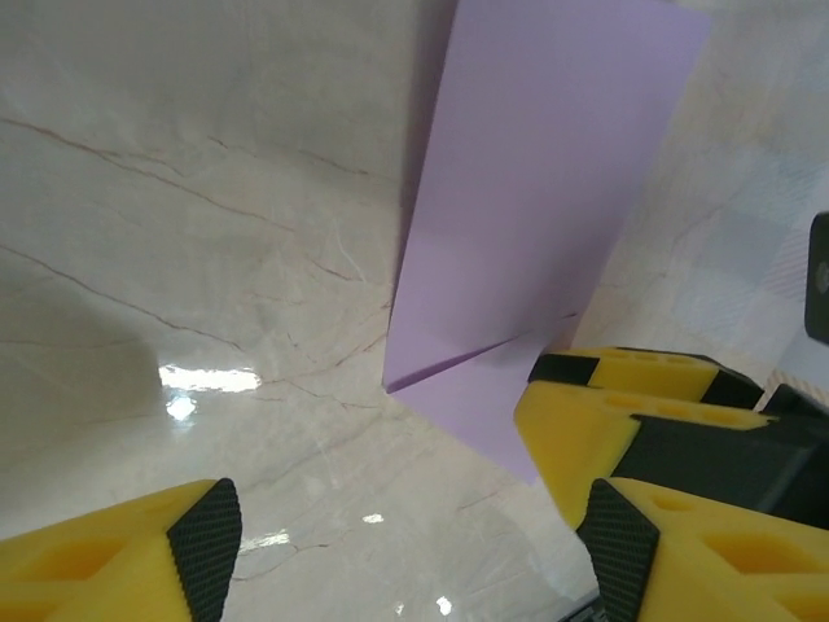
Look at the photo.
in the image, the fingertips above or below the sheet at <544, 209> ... below
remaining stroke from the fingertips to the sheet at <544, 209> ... 8.7 centimeters
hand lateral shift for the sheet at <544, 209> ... 4.2 centimeters to the right
